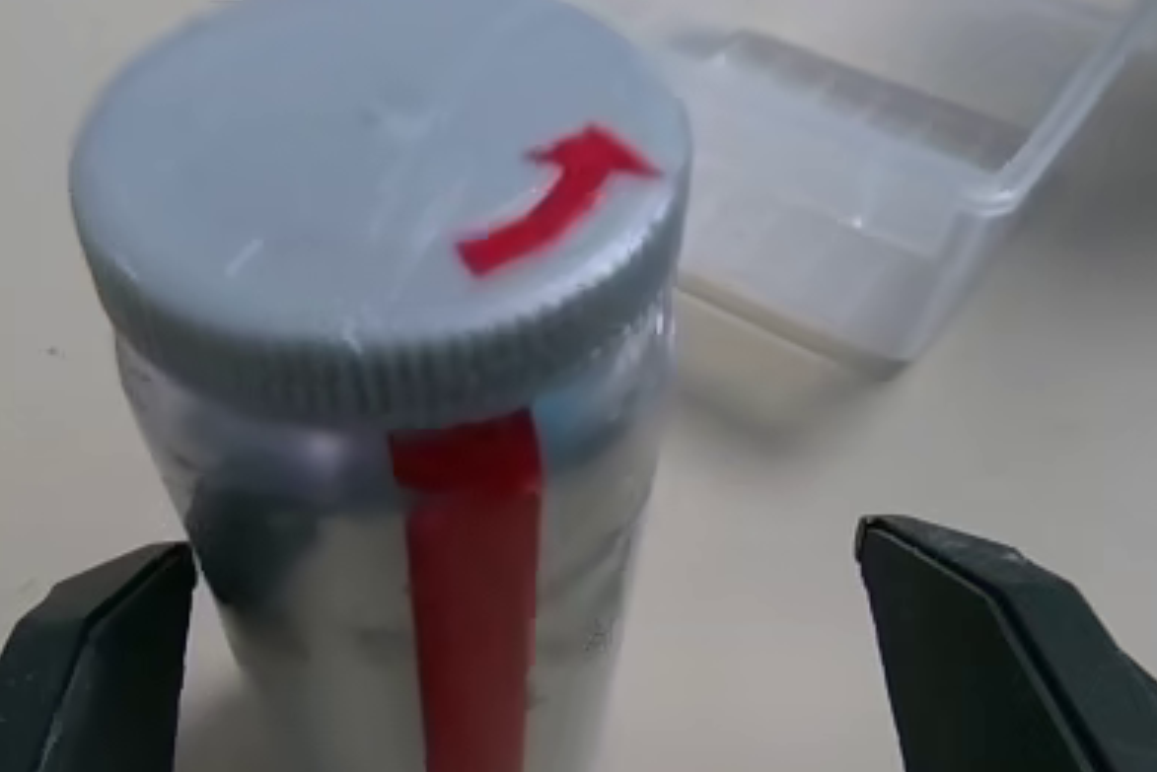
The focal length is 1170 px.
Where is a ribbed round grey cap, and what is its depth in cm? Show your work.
Pixel: (377, 196)
Edge pixels: (72, 198), (685, 198)
Size in the image = 685 − 72 = 613 px
Actual size ≈ 4.8 cm
Distance = focal length × actual size ÷ size in the image = 1170 × 4.8 ÷ 613 = 9.2 cm
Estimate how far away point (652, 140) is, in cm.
9.3
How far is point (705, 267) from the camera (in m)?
0.246
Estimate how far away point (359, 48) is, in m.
0.099
